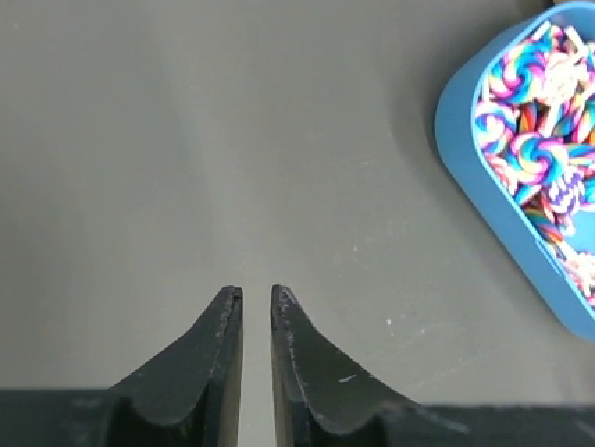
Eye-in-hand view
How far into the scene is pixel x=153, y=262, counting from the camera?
About 0.267 m.

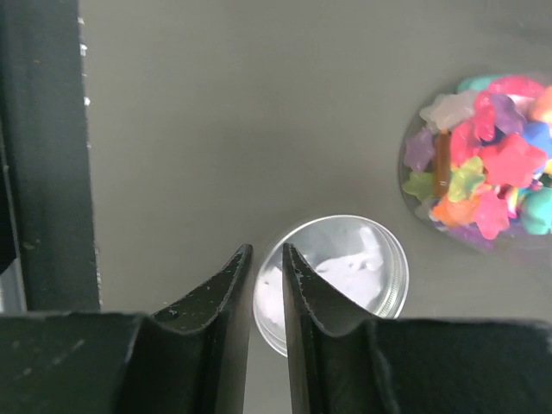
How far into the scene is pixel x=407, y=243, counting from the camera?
About 0.193 m.

